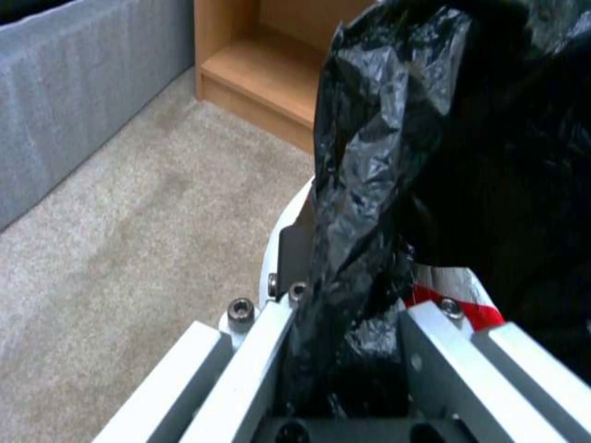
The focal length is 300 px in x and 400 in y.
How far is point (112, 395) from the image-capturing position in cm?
36.2

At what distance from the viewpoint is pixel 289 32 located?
0.851m

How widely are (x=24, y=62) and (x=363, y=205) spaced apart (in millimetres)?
532

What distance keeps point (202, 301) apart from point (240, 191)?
0.195m

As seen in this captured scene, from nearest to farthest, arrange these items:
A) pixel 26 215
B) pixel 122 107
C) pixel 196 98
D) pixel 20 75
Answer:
pixel 20 75, pixel 26 215, pixel 122 107, pixel 196 98

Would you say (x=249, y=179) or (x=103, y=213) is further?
(x=249, y=179)

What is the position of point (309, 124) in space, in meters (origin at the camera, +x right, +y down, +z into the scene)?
(0.031, -0.156, 0.648)

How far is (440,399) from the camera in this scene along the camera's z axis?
0.252ft

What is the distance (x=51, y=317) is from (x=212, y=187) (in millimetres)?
286

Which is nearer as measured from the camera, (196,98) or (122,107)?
(122,107)

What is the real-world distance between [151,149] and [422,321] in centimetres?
62.7

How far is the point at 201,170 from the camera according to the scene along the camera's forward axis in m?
0.600

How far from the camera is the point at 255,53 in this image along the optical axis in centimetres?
75.9

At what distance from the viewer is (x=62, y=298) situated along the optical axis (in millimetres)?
413

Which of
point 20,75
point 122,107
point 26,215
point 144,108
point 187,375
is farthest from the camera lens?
point 144,108

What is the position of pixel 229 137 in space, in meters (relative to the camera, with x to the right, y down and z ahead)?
(-0.146, -0.140, 0.672)

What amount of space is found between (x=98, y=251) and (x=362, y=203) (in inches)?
19.69

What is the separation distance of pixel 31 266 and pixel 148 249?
0.154m

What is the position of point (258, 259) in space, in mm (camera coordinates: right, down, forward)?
(-62, 49, 512)

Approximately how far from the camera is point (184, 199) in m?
0.552

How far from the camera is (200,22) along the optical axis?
634mm

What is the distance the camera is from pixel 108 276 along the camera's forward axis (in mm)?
442

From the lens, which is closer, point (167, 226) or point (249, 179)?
point (167, 226)
